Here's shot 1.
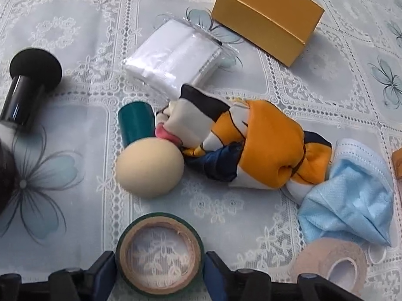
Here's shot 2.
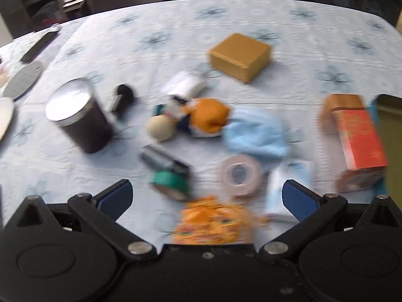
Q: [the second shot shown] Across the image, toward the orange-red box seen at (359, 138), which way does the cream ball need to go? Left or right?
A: right
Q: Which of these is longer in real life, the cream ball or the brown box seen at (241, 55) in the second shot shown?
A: the brown box
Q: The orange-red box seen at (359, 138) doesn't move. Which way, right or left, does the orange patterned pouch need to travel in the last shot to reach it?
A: right
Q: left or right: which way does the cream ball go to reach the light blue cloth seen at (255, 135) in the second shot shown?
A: right
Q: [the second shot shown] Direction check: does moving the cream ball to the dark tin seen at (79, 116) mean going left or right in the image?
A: left
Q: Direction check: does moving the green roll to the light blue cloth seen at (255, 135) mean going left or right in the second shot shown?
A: right
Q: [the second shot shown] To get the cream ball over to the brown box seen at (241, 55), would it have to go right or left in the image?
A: right
